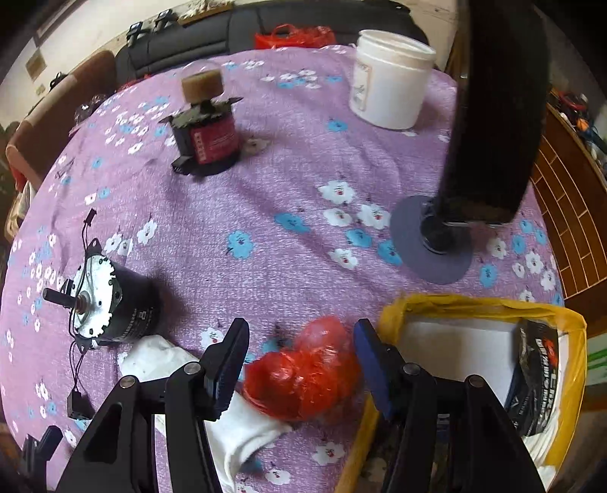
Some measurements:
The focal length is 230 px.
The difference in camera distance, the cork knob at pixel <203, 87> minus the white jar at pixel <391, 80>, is -3 centimeters.
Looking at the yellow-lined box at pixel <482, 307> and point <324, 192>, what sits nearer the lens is the yellow-lined box at pixel <482, 307>.
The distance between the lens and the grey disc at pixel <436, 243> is 16 centimeters.
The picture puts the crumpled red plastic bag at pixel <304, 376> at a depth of 11 centimeters.
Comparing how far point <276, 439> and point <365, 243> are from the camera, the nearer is point <276, 439>.
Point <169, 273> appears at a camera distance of 16 centimeters.
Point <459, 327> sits 13 centimeters from the camera.
